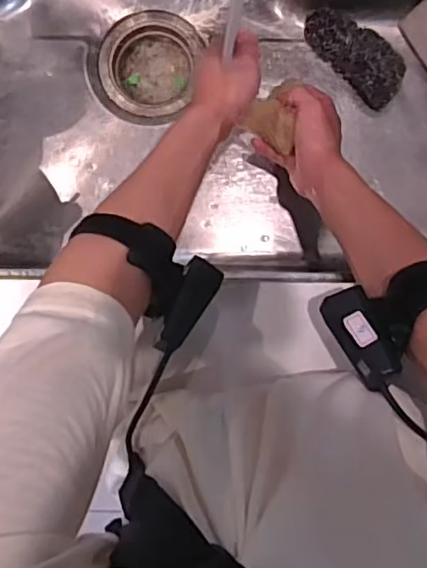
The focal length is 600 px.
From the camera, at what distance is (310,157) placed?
56.4 centimetres

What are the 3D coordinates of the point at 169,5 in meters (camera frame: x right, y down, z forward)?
(-0.057, -0.362, 0.733)

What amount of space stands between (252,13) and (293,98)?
0.720 feet

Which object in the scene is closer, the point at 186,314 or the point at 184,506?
the point at 184,506

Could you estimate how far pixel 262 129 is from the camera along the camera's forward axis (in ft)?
2.01

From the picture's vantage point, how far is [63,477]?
0.914 ft

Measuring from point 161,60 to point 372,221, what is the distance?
0.44 meters

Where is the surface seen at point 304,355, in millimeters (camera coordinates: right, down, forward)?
(76, 57, 510)

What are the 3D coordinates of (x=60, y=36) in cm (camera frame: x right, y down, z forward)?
(-19.7, -32.0, 73.3)

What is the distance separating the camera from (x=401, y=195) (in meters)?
0.73

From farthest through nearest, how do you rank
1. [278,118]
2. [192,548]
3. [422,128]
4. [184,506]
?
[422,128], [278,118], [184,506], [192,548]

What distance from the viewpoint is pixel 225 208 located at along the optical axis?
0.74 meters

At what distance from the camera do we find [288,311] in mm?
511

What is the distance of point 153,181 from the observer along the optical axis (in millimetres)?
447

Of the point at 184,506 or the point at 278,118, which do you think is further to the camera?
the point at 278,118

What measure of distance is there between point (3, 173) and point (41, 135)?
64 millimetres

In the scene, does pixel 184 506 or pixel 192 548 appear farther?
pixel 184 506

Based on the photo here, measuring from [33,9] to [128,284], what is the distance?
52.3 centimetres

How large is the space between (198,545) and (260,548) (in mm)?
44

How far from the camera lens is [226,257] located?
0.74m

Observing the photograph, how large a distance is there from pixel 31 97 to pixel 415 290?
0.54m

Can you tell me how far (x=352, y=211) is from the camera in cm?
50.0

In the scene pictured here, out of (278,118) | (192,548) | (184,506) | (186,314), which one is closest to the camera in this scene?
(192,548)
